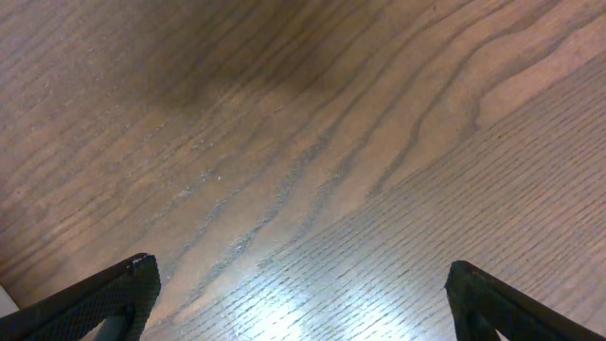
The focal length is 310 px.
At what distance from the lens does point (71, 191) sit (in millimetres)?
181

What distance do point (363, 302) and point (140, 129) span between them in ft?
0.567

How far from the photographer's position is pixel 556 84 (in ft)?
0.600

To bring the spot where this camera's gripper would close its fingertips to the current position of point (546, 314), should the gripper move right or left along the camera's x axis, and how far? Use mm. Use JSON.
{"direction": "right", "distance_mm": 51}

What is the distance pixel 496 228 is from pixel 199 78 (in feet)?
0.668

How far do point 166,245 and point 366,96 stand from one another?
15.1cm

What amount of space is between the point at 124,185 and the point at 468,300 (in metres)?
0.182

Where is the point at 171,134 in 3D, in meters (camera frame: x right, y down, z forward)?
(-0.075, -0.021, 0.180)

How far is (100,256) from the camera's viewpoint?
0.186 metres

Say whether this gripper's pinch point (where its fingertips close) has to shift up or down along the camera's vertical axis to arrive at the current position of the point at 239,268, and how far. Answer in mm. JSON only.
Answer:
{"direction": "down", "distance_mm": 27}

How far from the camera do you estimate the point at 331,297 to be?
0.194 meters

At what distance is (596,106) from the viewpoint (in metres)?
0.185

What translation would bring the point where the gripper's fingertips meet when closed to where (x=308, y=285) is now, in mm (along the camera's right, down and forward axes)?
(5, 38, 98)

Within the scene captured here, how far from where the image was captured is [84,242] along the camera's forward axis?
0.185 metres

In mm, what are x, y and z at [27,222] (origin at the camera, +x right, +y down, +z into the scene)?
(-163, 32, 183)

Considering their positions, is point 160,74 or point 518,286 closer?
point 160,74

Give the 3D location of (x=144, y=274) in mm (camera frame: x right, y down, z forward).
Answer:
(-47, 32, 92)

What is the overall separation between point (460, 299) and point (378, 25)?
0.150 metres

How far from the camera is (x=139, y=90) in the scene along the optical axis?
17.6 centimetres

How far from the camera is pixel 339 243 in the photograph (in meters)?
0.190

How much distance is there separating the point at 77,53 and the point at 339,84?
151 millimetres

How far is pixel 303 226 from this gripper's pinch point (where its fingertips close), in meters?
0.094

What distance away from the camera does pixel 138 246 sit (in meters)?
0.187
